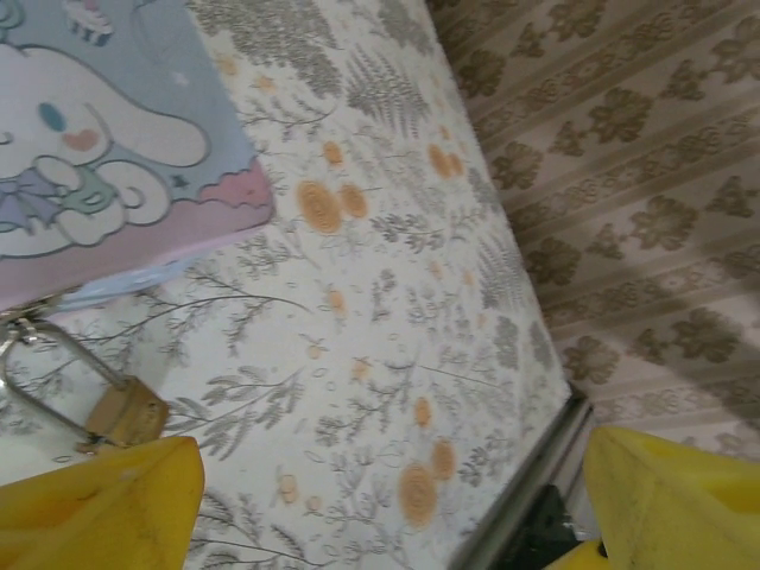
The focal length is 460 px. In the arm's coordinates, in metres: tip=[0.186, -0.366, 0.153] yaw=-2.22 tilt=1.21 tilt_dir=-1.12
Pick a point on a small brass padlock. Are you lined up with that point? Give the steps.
Small brass padlock: pixel (127, 418)
Where the gripper would land if lowered straight down: (106, 503)
Error right in the picture ≈ -0.009 m, ignoring height (the point only appears right of the landing spot because of the viewpoint)
Error up in the picture ≈ 0.027 m
Picture right, in the arm's axes = (cos(yaw), sin(yaw)) = (cos(-2.22), sin(-2.22)) = (-0.605, -0.797)
Picture up, in the arm's axes = (-sin(yaw), cos(yaw)) = (0.797, -0.605)
Move = error right × picture right + error up × picture up = -0.009 × (-0.605, -0.797) + 0.027 × (0.797, -0.605) = (0.027, -0.009) m
New position = tip + move = (0.186, -0.366) + (0.027, -0.009) = (0.213, -0.375) m
Distance to move = √(0.027² + (-0.009)²) = 0.028 m
Lined up (within 0.02 m)? 0.028 ≥ 0.02, so no
